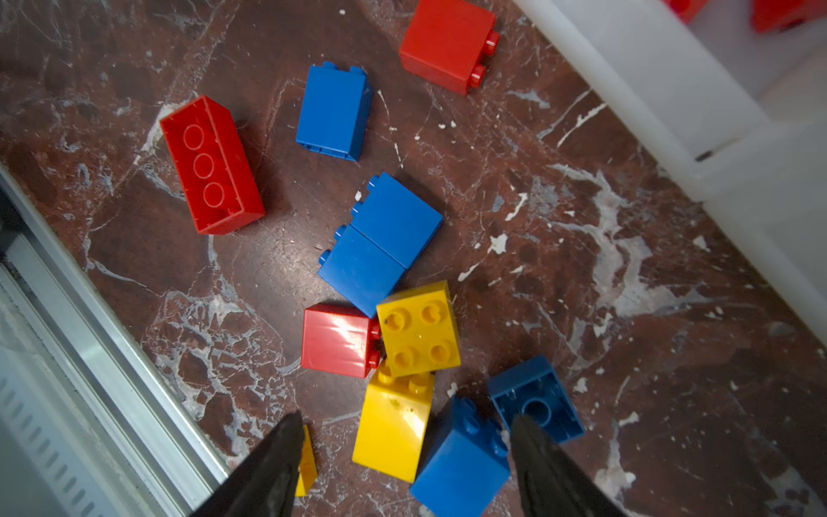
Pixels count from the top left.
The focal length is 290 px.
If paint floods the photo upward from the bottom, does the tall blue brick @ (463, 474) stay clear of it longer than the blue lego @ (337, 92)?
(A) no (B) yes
A
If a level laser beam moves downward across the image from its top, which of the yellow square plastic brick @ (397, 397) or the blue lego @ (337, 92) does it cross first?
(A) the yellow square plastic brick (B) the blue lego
B
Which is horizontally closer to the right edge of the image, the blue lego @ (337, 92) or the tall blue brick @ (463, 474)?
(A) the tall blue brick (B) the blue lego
A
